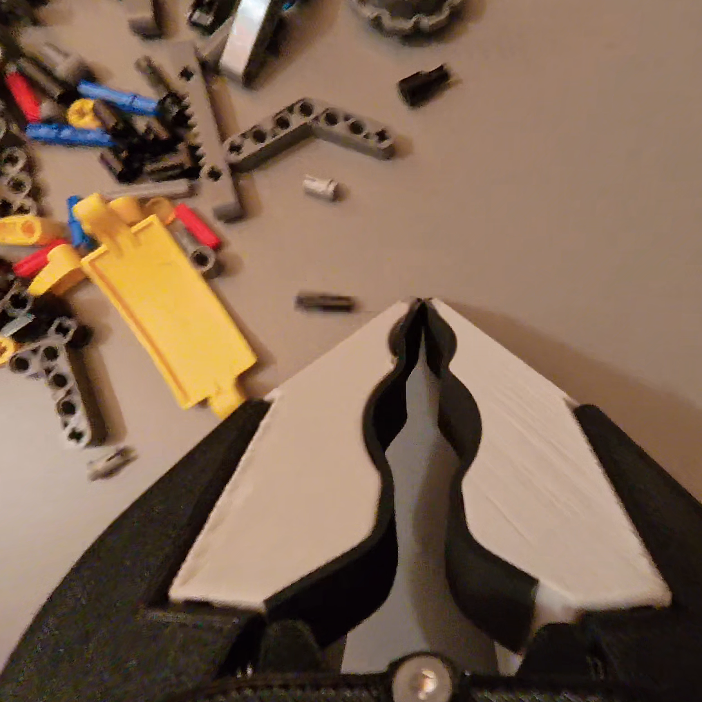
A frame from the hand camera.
Query: Measure how far the surface at (559, 337) and the surface at (279, 212) are from each other. In millimeters, please.
Result: 95 millimeters
Query: I need to know: is the surface at (279, 212) nearer the camera than the surface at (99, 560) is? Write 1 for yes and 0 for no.
Result: 0
Query: How far off is the surface at (368, 30) from whoever took this picture? In millimeters, please.
Result: 169 millimeters
Query: Give me the range from the camera to the surface at (468, 118). In millimeters, please.
Result: 163 millimeters
